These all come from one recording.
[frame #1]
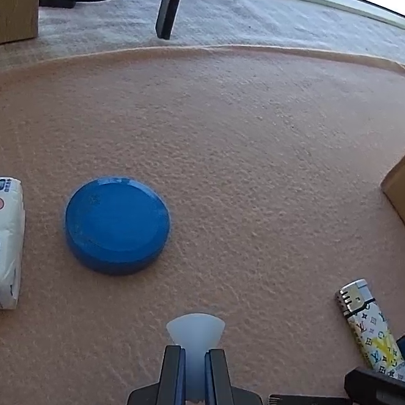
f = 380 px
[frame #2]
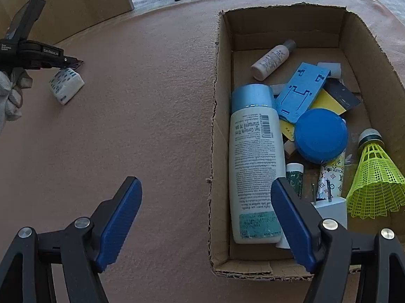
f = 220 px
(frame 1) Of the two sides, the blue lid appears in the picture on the left.
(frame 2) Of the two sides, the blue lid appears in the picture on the right.
